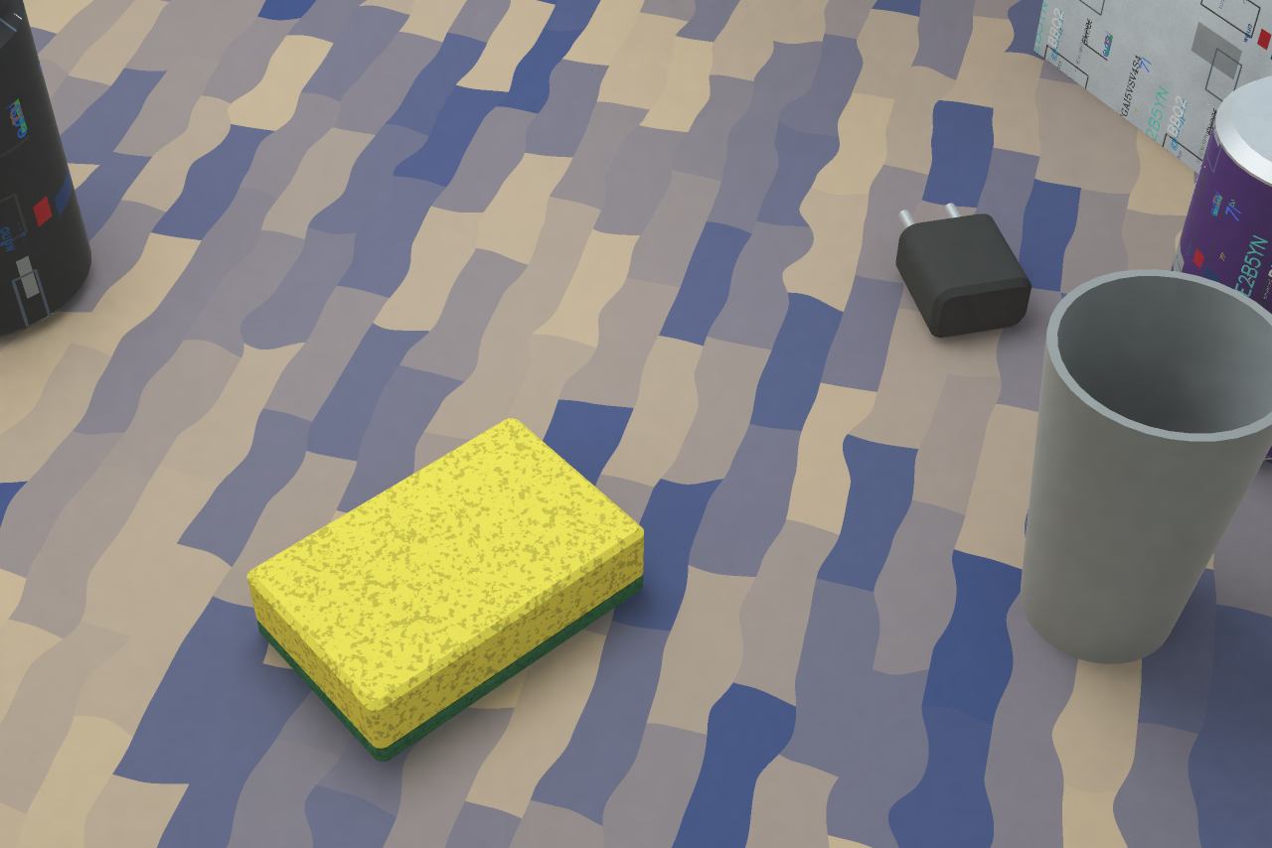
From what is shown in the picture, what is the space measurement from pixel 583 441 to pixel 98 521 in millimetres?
167

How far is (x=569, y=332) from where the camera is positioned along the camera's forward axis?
0.672 metres

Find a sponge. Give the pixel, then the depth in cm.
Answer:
[446,585], 54.8 cm

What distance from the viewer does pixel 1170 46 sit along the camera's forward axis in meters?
0.727

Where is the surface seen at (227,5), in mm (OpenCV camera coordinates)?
(-188, -193, 825)

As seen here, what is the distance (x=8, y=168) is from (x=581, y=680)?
268mm

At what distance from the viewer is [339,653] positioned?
53.0 centimetres

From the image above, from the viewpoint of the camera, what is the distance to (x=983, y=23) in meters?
0.819

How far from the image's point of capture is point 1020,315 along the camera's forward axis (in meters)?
0.669

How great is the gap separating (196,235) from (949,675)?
345mm

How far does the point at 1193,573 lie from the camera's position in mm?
535

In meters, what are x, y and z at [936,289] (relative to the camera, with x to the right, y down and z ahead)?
(0.110, -0.049, 0.656)

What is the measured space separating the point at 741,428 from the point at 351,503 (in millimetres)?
140

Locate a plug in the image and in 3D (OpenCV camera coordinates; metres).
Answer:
[961, 273], at (0.120, -0.055, 0.659)

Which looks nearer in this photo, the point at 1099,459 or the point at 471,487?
the point at 1099,459

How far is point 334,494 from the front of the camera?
2.012 feet

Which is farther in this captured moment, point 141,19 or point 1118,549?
point 141,19

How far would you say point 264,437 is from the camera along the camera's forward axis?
632mm

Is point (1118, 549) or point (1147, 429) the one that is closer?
point (1147, 429)
